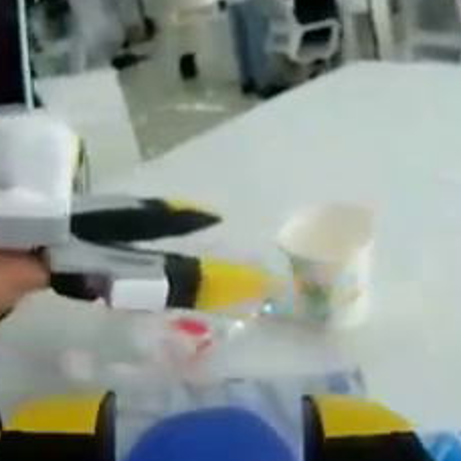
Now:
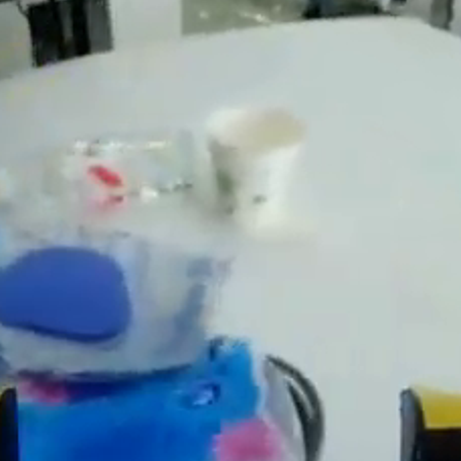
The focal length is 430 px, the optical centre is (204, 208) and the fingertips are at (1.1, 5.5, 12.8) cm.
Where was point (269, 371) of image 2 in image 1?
out of view
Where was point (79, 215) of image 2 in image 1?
[174, 373]
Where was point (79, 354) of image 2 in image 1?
out of view
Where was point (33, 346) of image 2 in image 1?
out of view
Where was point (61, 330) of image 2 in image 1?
out of view
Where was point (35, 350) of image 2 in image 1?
out of view
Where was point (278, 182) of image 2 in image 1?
[365, 273]
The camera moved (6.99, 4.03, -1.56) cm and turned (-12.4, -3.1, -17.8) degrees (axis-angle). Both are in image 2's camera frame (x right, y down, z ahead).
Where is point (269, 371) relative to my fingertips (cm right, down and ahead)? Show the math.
In image 1: out of view, so can't triangulate
Depth by eye ≈ 18.1 cm
Right of the camera ≈ 2.9 cm
Down from the camera ≈ 7.3 cm
From the fingertips = (right, down, depth) − fingertips = (2.9, 7.3, 18.1) − (1.1, 5.5, 12.8) = (1.8, 1.8, 5.3) cm
Between the fingers? no
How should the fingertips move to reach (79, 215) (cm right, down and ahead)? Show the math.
In image 1: (174, 373)
Lens distortion: small
With the camera's turn undone = (174, 373) rotated by (12.4, 3.1, 17.8) degrees = (166, 262)
Shift in x = 166 − 79 = 87 px
Pixels from centre = 166 − 204 = -38 px
Depth = (focal length × move right − pixels from centre × move ahead) / shift = (430 × 6.99 − (-38) × (-1.56)) / 87 = (3005.7 − 59.28) / 87 = 2946.42 / 87 = 33.9 cm
Right of the camera ≈ -10.1 cm
Down from the camera ≈ 0.6 cm
From the fingertips = (right, down, depth) − fingertips = (-10.1, 0.6, 33.9) − (1.1, 5.5, 12.8) = (-11.2, -4.9, 21.1) cm
Between the fingers? no
